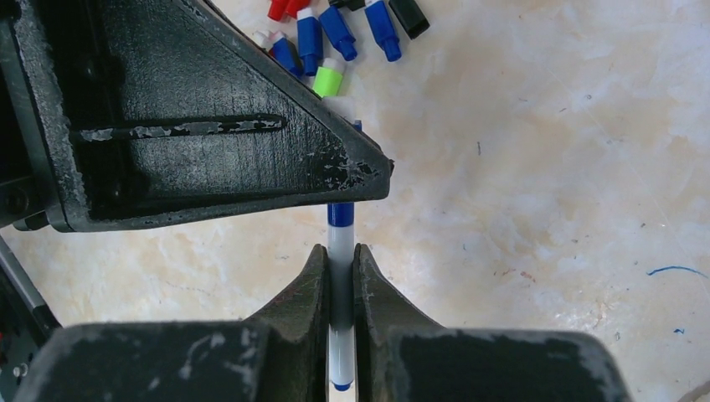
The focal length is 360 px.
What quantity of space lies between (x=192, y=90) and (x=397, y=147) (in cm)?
14.2

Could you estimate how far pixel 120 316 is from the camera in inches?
12.76

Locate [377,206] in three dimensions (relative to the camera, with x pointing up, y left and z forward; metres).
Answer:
(-0.002, -0.013, 0.221)

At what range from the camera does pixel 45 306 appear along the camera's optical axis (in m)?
0.375

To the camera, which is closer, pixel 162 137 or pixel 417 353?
pixel 417 353

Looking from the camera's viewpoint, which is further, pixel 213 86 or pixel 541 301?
pixel 541 301

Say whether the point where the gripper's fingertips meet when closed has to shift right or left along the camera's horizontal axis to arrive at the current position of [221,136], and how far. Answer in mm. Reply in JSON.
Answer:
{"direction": "left", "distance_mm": 31}

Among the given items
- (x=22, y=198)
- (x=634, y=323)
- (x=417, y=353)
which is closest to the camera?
(x=417, y=353)

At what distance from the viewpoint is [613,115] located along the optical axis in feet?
0.564

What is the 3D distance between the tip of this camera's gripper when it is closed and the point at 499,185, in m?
0.097

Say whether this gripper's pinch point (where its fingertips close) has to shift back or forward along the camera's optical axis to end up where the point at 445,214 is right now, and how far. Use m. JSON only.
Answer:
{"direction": "forward", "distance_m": 0.056}

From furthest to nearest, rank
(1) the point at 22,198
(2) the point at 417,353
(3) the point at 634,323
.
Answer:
(3) the point at 634,323
(1) the point at 22,198
(2) the point at 417,353

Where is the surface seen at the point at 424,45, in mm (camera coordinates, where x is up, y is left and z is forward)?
(91, -40, 209)

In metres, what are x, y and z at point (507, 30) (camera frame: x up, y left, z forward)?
(0.092, -0.081, 0.191)

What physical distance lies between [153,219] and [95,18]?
49 mm

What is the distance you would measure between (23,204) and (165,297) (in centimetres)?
24.8

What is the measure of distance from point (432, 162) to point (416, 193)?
20 millimetres

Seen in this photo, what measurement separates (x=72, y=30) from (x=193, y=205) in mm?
47

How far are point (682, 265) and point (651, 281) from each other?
1.4 centimetres

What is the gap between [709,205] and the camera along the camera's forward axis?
0.518ft

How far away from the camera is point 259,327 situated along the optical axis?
0.035 meters

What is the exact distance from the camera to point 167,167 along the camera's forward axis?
0.095 m

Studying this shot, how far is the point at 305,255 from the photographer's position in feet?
0.796

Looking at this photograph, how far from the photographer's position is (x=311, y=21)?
227 millimetres

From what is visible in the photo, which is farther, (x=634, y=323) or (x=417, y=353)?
(x=634, y=323)

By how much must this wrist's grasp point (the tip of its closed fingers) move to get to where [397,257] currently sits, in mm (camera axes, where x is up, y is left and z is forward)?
(-12, -29, 68)

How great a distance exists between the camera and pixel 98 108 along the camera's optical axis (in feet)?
0.282
